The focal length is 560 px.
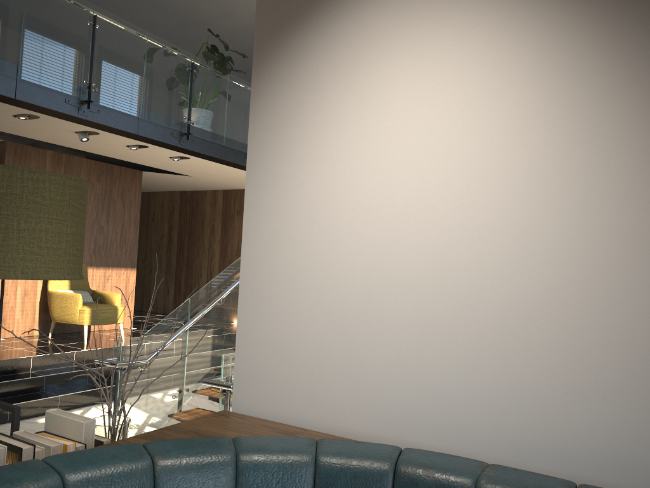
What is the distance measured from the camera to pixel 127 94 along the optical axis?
21.4 ft

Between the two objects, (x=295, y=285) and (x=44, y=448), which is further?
(x=295, y=285)

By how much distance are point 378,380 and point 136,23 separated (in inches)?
448

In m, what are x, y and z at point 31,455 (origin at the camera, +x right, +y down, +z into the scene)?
(-0.64, 0.45, 1.24)

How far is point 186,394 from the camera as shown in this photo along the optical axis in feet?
17.4

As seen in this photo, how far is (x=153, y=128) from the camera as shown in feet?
22.8

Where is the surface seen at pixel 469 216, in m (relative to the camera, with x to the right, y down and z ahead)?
(0.34, -0.08, 1.34)

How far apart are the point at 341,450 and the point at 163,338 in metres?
4.05

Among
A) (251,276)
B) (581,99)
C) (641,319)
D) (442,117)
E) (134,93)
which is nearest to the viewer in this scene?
(641,319)

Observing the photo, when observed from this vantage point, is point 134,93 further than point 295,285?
Yes

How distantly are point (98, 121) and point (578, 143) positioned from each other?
6018mm

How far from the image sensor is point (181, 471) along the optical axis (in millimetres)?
1143

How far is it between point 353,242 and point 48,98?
17.6ft

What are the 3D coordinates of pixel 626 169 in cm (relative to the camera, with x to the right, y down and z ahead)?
(63, -17, 118)

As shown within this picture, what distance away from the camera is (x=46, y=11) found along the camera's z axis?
5.63 metres

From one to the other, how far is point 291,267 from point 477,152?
591 mm

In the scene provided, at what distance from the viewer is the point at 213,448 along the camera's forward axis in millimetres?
1211

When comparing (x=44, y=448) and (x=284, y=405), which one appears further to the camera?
(x=284, y=405)

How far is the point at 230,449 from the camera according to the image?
1.22 metres

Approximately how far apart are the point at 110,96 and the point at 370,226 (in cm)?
572

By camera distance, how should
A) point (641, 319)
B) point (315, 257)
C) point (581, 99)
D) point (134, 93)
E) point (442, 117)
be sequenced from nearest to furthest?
point (641, 319), point (581, 99), point (442, 117), point (315, 257), point (134, 93)

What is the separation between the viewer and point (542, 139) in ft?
4.15

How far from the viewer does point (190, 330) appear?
5.30 m
